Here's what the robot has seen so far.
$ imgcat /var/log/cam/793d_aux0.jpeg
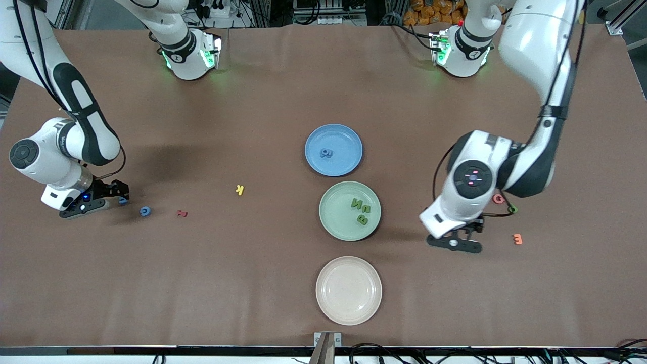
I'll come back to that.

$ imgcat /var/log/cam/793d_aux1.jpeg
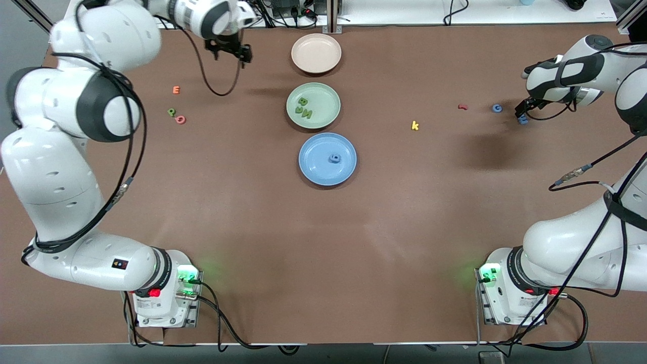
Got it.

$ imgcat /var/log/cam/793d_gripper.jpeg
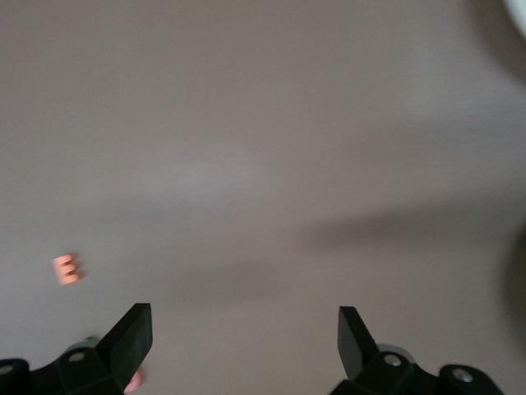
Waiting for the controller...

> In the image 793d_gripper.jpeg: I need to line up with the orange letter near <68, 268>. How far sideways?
21.1 cm left.
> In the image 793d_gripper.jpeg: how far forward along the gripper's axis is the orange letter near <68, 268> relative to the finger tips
18.7 cm.
